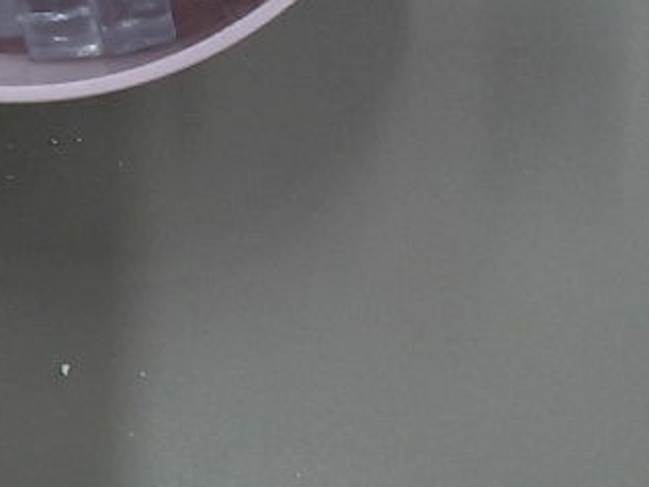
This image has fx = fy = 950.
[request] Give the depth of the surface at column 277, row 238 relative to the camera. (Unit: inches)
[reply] roughly 12.2in
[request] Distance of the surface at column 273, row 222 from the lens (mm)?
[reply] roughly 308mm
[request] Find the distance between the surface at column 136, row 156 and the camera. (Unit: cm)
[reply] roughly 30.5cm
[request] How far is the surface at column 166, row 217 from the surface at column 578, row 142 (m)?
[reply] roughly 0.135m
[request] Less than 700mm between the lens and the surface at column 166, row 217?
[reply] yep
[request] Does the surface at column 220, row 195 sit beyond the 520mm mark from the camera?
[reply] nope
